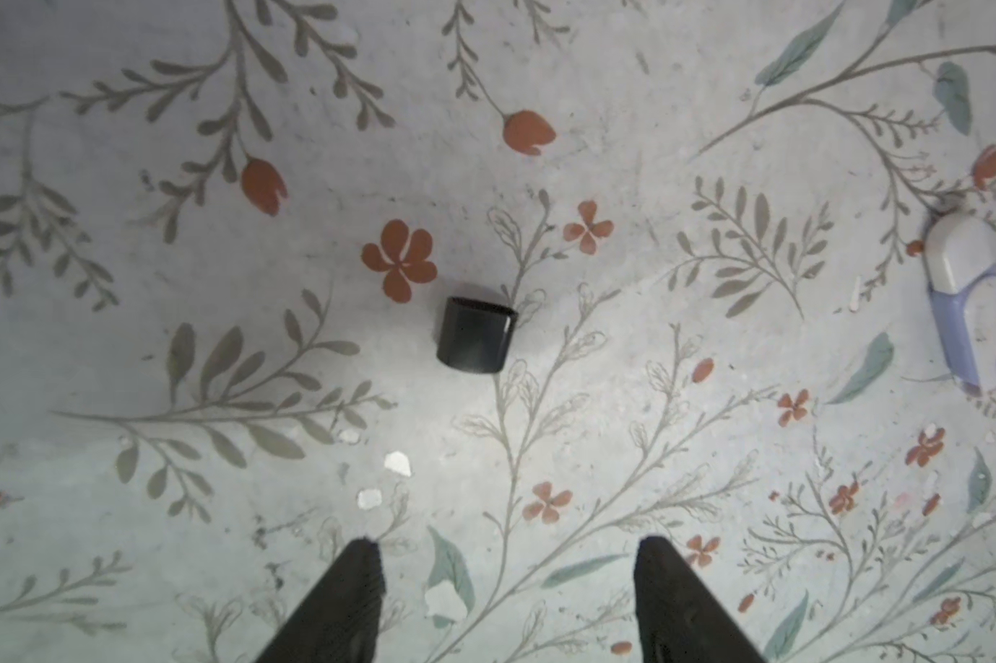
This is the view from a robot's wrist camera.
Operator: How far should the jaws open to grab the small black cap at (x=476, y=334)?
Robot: 0.7 inches
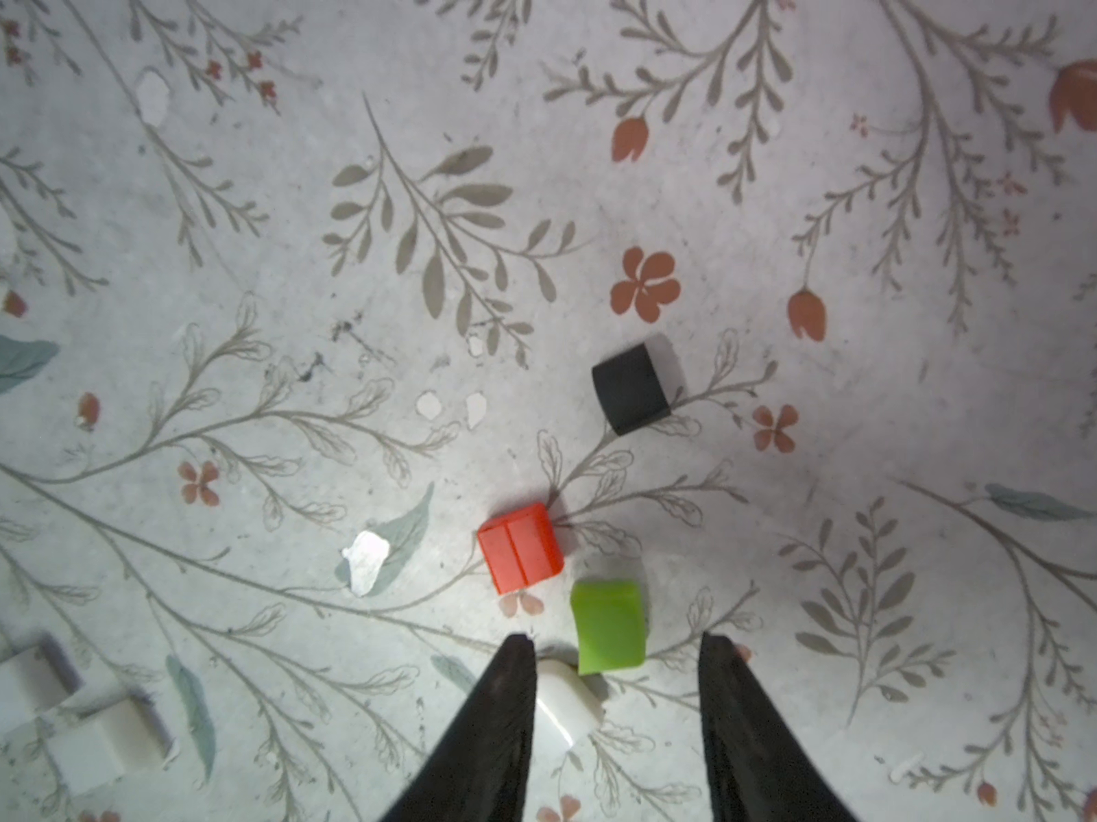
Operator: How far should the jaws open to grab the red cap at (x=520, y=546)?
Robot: 0.7 inches
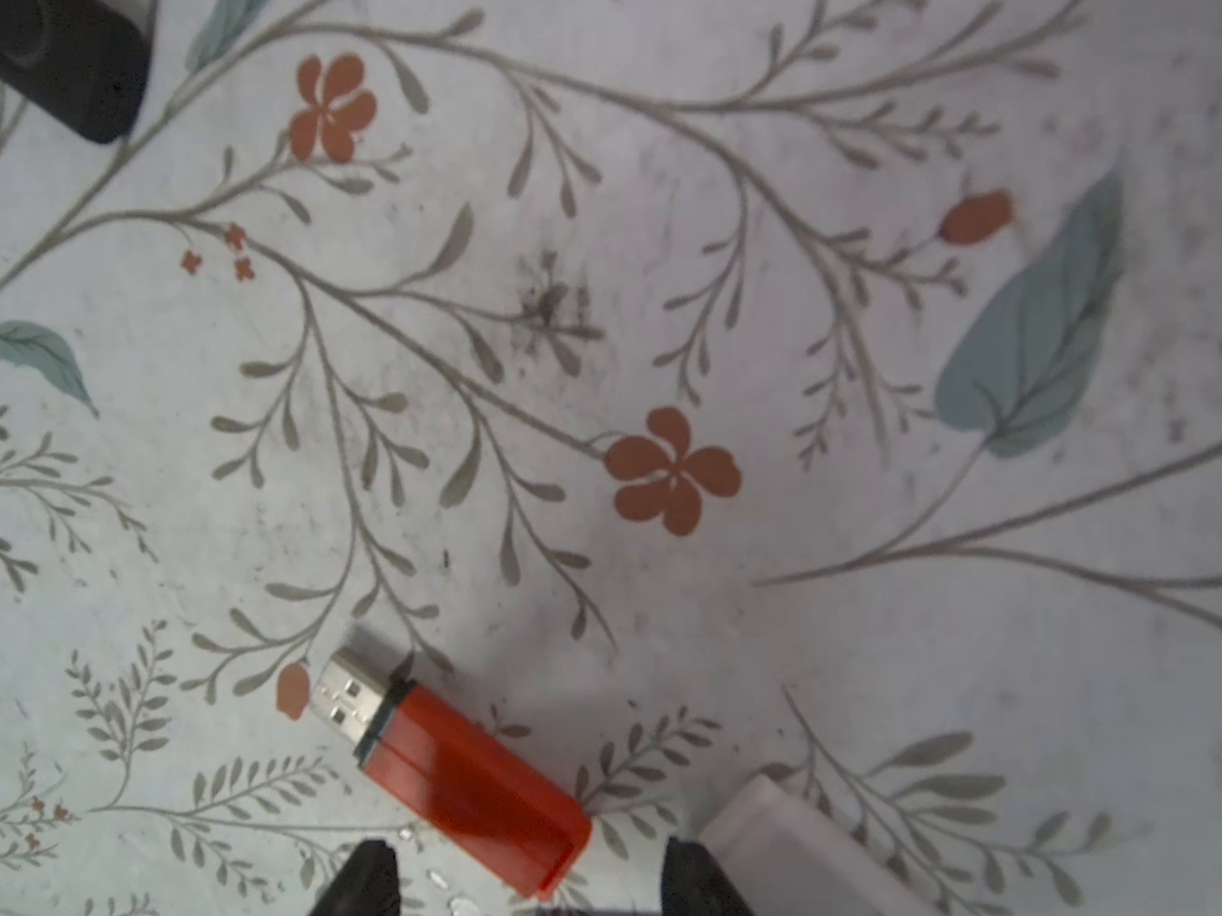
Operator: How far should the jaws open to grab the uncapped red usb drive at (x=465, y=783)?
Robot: 0.7 inches
